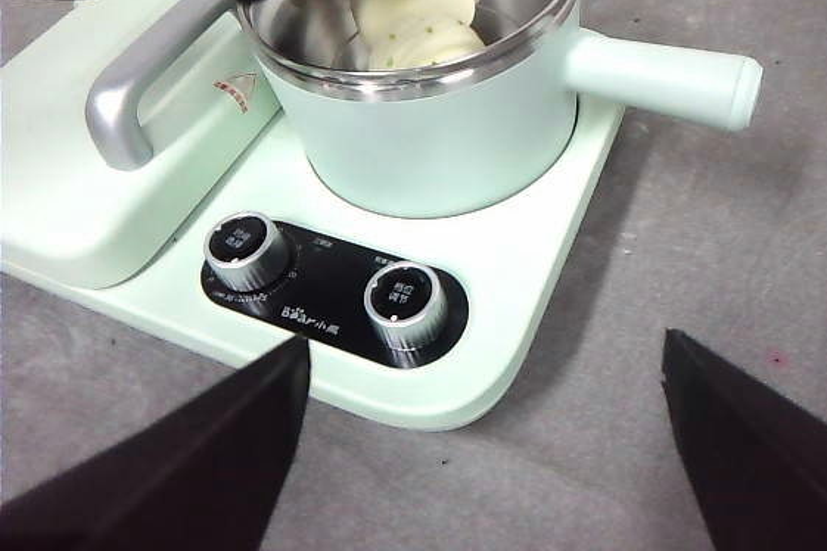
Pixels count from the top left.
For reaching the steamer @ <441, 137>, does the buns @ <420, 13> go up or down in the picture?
Down.
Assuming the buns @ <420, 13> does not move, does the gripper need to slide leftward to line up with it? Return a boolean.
True
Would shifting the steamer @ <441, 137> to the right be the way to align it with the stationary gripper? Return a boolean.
True
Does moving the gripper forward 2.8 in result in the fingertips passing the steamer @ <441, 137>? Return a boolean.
False
